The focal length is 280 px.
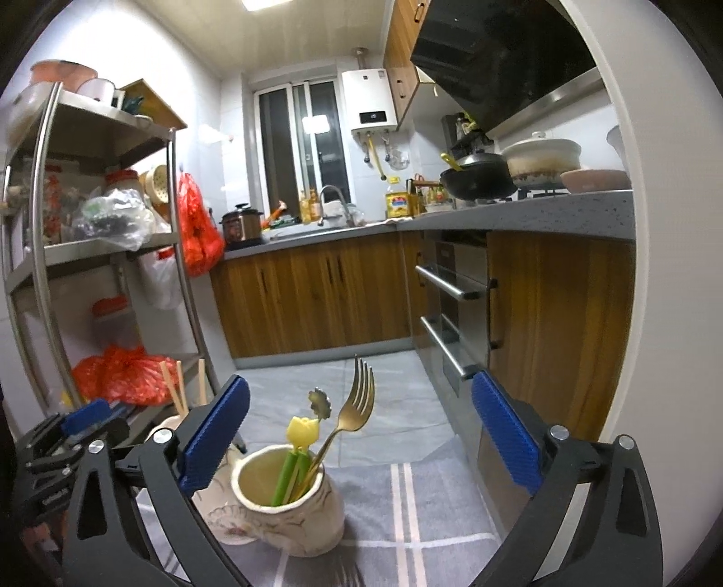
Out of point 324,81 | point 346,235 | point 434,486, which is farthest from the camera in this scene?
point 324,81

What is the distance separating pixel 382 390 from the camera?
1335 millimetres

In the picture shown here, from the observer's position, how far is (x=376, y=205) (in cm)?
201.4

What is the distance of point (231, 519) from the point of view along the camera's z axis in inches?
6.30

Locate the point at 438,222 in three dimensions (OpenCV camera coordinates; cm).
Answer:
(21.0, -20.9, 72.7)

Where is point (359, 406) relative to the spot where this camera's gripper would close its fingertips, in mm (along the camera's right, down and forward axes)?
(-3, 44, 67)

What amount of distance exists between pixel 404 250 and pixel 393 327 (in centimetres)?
47.2

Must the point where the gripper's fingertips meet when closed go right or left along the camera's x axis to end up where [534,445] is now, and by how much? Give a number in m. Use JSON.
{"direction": "right", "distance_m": 0.049}

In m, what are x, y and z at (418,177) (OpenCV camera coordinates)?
(0.389, -0.840, 1.778)

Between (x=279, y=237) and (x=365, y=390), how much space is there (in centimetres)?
190.1

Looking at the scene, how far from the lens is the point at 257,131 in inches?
77.37

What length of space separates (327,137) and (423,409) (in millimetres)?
2104

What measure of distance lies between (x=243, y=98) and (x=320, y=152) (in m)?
0.838

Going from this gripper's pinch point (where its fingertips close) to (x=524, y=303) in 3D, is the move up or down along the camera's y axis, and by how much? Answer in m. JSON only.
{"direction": "up", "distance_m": 0.028}

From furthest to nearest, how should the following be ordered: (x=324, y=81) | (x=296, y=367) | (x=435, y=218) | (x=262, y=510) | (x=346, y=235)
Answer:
(x=324, y=81)
(x=296, y=367)
(x=346, y=235)
(x=435, y=218)
(x=262, y=510)

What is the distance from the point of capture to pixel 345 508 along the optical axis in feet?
0.776

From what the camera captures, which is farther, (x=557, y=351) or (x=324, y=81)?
(x=324, y=81)

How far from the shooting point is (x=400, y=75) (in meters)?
1.356

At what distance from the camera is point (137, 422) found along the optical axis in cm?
46.2

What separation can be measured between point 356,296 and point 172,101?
1.685 meters

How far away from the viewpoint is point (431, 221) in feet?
2.626

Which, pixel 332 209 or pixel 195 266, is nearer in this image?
pixel 195 266

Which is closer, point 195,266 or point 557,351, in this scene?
point 557,351

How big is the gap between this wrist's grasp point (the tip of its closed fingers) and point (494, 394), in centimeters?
6.1

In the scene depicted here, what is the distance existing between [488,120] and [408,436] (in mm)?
1477

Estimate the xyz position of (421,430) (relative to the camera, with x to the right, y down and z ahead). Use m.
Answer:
(0.237, 0.529, 1.009)

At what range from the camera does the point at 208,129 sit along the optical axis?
4.960 feet
